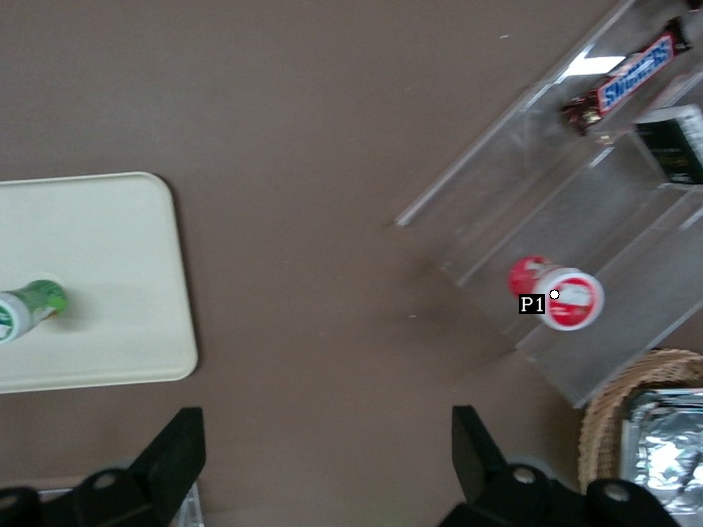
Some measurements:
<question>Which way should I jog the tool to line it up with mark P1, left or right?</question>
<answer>Right</answer>
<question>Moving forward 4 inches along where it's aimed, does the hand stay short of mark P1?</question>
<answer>Yes</answer>
